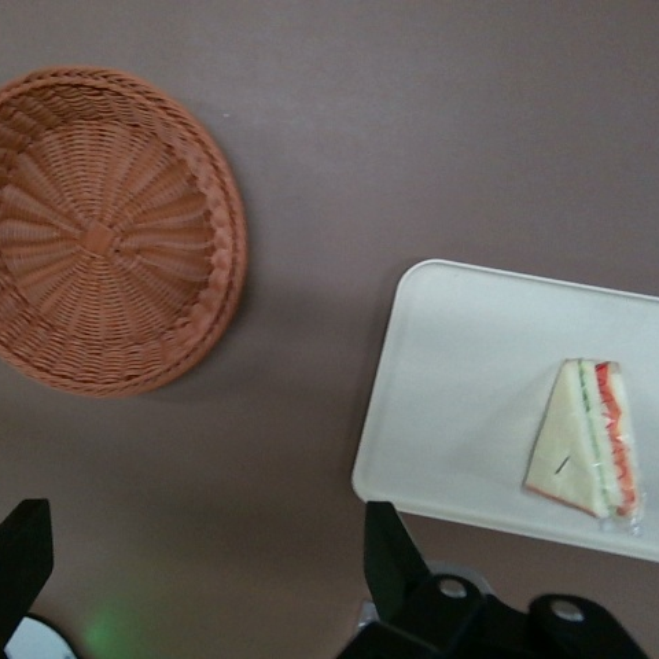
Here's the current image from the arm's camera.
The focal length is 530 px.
Since the cream tray located at 455,400 won't move, the round reddish-brown wicker basket located at 89,229 must go to the right in the image to meet it.
If the robot picked up the round reddish-brown wicker basket located at 89,229, it would carry it to the sandwich by moving it to the right in the frame.
Toward the cream tray located at 455,400, the round reddish-brown wicker basket located at 89,229 must move in the image in this vertical direction: down.
